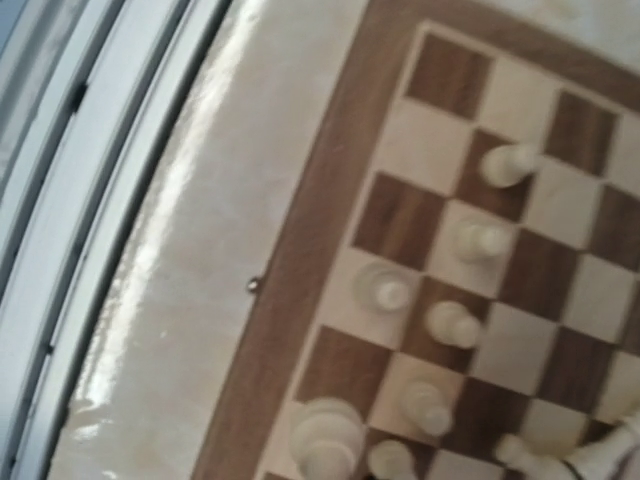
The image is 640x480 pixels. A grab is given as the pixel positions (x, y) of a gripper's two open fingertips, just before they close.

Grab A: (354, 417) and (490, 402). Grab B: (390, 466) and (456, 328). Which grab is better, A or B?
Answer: A

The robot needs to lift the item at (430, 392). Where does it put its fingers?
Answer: [[421, 443], [425, 361]]

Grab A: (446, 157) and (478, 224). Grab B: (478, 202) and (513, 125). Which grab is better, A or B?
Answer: B

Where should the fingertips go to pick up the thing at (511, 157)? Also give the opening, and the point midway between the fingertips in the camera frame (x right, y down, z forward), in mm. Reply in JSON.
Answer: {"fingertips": [[466, 169], [541, 165]], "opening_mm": 31, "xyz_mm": [71, -27, 184]}

